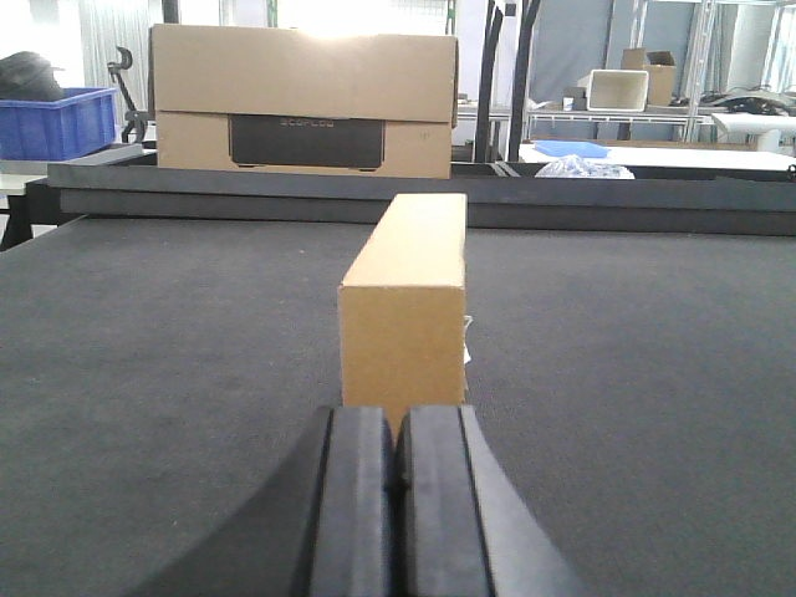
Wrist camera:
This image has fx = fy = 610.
**What's the minimum gripper opening that fits around the stacked cartons? Roughly is fine. Say it as you would aloud.**
twenty-one centimetres

**What would a ruler say the stacked cartons is, lengthwise? Roughly is fine. Say it as you would aloud.**
forty-nine centimetres

**Say how far the blue bin is from the package. Roughly is fine. Say it as you would aloud.**
one hundred sixty-two centimetres

